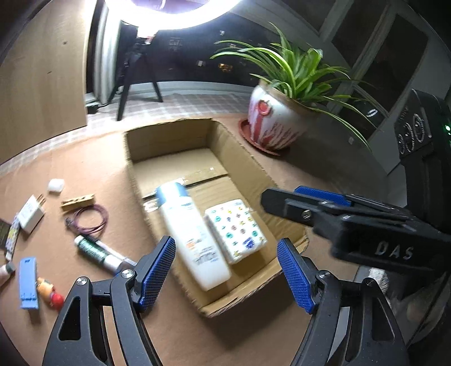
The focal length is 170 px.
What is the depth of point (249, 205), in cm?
28.0
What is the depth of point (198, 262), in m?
0.17
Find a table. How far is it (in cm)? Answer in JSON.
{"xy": [84, 174], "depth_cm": 21.3}
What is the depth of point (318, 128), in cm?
69.3
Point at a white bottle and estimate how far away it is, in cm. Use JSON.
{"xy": [194, 233], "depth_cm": 19.0}
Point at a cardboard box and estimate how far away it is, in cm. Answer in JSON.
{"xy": [247, 165], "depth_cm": 27.0}
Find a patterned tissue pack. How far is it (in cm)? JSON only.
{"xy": [235, 229], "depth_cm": 20.8}
